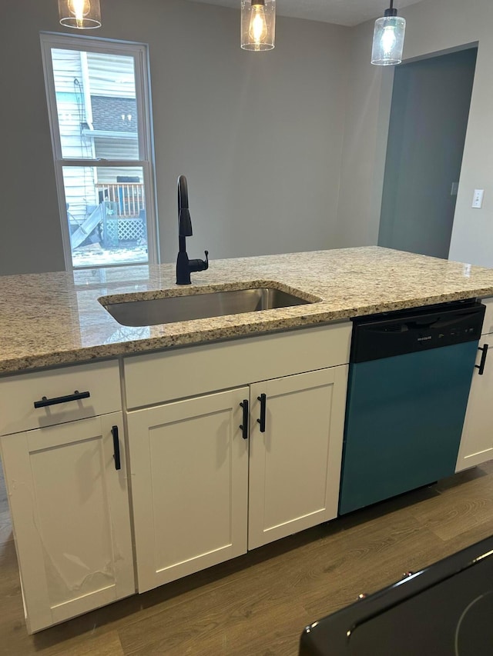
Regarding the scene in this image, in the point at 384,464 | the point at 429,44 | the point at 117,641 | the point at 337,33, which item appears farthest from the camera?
the point at 337,33

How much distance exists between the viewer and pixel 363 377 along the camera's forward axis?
1707mm

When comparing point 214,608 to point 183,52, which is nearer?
point 214,608

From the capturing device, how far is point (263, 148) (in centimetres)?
419

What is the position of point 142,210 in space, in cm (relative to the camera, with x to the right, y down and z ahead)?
(-85, -96, 397)

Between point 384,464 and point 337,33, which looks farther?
point 337,33

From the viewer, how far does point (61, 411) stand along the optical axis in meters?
1.25

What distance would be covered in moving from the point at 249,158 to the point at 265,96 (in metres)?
0.51

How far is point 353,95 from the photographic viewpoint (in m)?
4.30

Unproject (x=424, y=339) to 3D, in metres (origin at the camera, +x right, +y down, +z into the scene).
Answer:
(0.65, 0.04, 1.79)

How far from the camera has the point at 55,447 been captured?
4.18 ft

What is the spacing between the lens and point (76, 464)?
1.32 metres

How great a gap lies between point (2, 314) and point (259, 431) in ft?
2.89

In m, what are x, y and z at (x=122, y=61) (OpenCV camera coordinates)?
(-0.92, -1.99, 3.62)

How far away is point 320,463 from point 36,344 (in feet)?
3.48

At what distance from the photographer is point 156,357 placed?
1.33 meters

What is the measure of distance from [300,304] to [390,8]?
1.28m

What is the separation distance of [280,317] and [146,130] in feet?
9.50

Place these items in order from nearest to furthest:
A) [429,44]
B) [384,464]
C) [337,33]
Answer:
[384,464] < [429,44] < [337,33]

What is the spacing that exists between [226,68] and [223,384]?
3263mm

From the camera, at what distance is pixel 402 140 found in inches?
163

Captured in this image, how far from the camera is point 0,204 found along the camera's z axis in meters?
3.40

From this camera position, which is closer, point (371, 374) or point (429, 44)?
point (371, 374)
